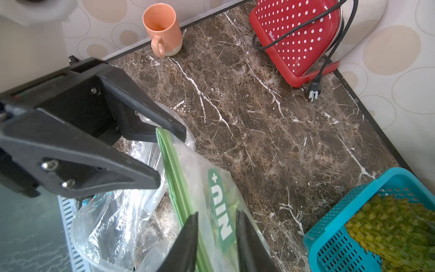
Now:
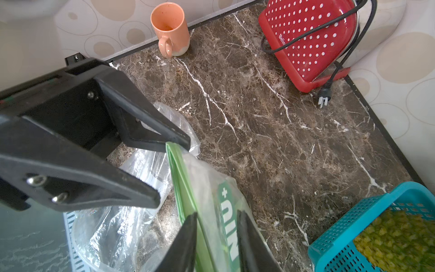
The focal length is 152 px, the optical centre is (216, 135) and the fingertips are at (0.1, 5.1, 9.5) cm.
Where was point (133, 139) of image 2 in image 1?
[133, 132]
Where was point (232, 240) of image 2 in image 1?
[223, 221]
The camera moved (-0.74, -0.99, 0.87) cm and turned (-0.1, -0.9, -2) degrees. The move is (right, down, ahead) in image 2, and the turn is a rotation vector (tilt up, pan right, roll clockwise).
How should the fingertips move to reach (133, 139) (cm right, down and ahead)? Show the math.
Match in image 1: (133, 132)
Lens distortion: small, but non-square pixels can throw off triangulation
Depth ≈ 14.3 cm
Right of the camera = (x - centre x) * depth / focal length = (133 - 216) * 14.3 / 152 = -7.8 cm
Down from the camera = (y - centre y) * depth / focal length = (139 - 135) * 14.3 / 152 = 0.4 cm
Offset = (right, down, depth) - fingertips = (-7.8, 0.4, 14.3) - (0.1, 5.1, 9.5) = (-7.9, -4.7, 4.8) cm
Between the fingers? no
